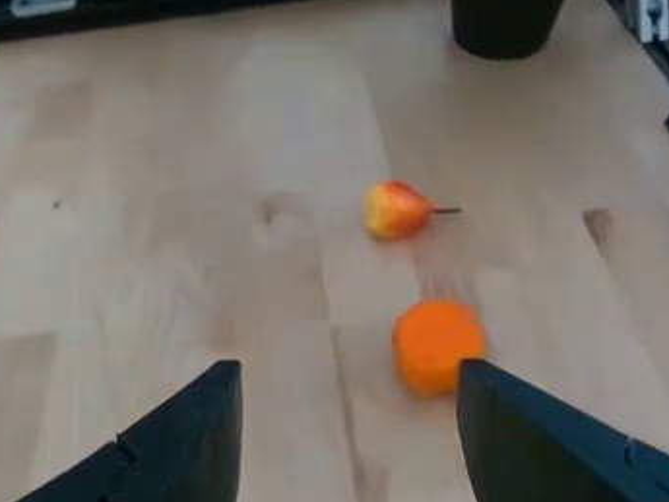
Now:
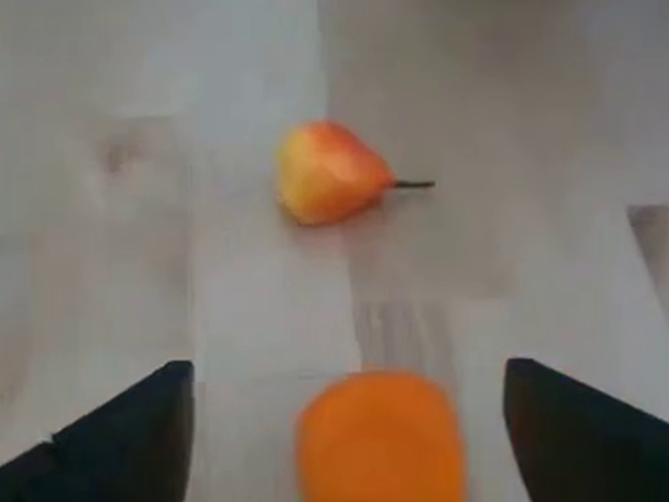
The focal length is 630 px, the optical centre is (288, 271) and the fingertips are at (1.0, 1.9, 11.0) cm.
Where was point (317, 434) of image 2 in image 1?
[402, 338]
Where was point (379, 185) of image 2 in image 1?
[426, 213]
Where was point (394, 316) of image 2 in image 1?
[443, 283]
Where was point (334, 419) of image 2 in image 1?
[410, 328]
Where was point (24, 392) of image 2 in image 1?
[236, 341]
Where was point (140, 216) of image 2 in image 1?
[288, 245]
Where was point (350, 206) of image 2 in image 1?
[411, 227]
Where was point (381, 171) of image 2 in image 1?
[427, 205]
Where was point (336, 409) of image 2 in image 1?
[410, 323]
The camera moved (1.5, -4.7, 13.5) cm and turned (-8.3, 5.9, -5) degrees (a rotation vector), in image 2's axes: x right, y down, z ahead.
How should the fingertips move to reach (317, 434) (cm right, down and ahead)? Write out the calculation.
Same point in image 1: (402, 338)
Lens distortion: small
Corrected for the turn = (402, 338) rotated by (8.3, -5.9, 5) degrees = (333, 253)
Disparity in y = 253 - 434 = -181 px
Pixels from centre = 253 - 271 = -18 px
Depth = (focal length × move down - pixels from centre × move ahead) / disparity = (630 × (-4.7) - (-18) × 13.5) / (-181) = (-2961 - (-243)) / (-181) = -2718 / (-181) = 15.0 cm
Right of the camera = (x - centre x) × depth / focal length = (317 - 288) × 15.0 / 630 = 0.7 cm
Down from the camera = (y - centre y) × depth / focal length = (434 - 271) × 15.0 / 630 = 3.9 cm
From the fingertips = (right, down, depth) - fingertips = (0.7, 3.9, 15.0) - (1.0, 1.9, 11.0) = (-0.3, 2.0, 4.0) cm
Would closing now pinch that exact spot? no
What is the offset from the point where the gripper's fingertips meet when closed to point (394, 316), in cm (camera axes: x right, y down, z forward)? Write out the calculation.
Same point in image 1: (443, 283)
Lens distortion: small
Corrected for the turn = (443, 283) rotated by (8.3, -5.9, 5) degrees = (379, 203)
Disparity in y = 203 - 316 = -113 px
Pixels from centre = 203 - 271 = -68 px
Depth = (focal length × move down - pixels from centre × move ahead) / disparity = (630 × (-4.7) - (-68) × 13.5) / (-113) = (-2961 - (-918)) / (-113) = -2043 / (-113) = 18.1 cm
Right of the camera = (x - centre x) × depth / focal length = (394 - 288) × 18.1 / 630 = 3.0 cm
Down from the camera = (y - centre y) × depth / focal length = (316 - 271) × 18.1 / 630 = 1.3 cm
From the fingertips = (right, down, depth) - fingertips = (3.0, 1.3, 18.1) - (1.0, 1.9, 11.0) = (2.0, -0.6, 7.1) cm
Would closing now pinch that exact spot? no
